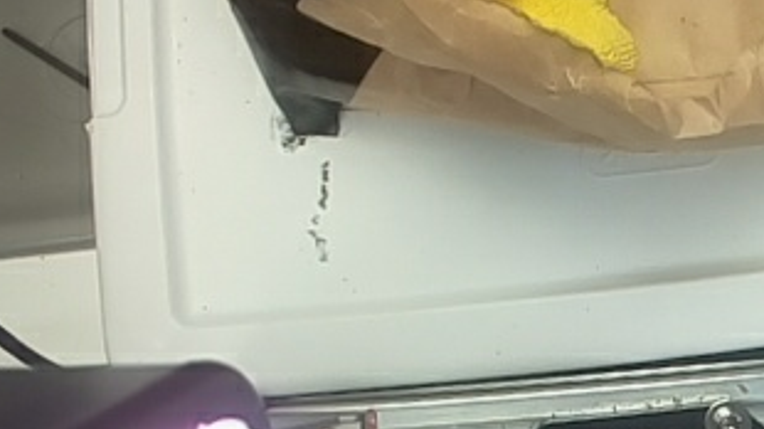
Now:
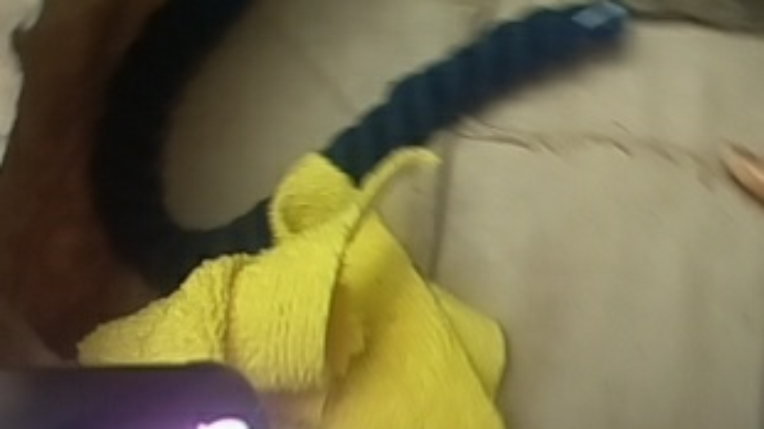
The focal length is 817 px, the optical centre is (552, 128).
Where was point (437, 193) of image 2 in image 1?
out of view
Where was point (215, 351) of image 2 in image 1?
out of view
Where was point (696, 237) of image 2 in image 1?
out of view
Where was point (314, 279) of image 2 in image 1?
out of view
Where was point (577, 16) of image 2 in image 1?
out of view
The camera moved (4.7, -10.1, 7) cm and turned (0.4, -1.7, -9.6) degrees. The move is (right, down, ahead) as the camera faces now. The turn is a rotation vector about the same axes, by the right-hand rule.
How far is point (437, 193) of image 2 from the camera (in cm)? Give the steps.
In image 1: out of view, so can't triangulate
Depth ≈ 23.4 cm
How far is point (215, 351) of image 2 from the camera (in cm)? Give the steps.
In image 1: out of view, so can't triangulate
Depth ≈ 15.8 cm
